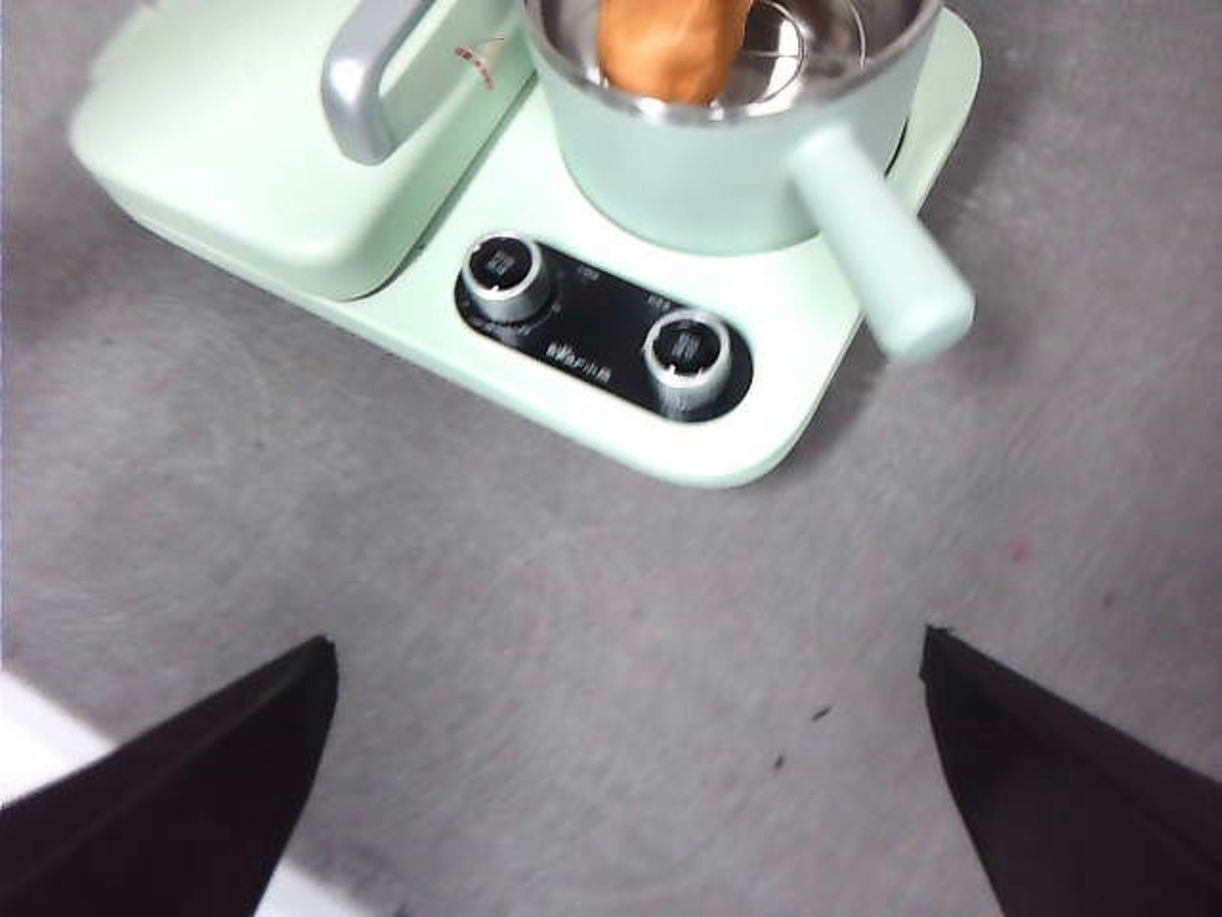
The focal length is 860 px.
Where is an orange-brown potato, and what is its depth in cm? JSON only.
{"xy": [663, 48], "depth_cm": 30.8}
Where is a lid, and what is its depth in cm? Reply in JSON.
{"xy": [201, 128], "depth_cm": 37.4}
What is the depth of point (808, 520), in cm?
37.6
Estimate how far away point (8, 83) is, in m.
0.52
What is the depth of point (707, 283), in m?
0.36
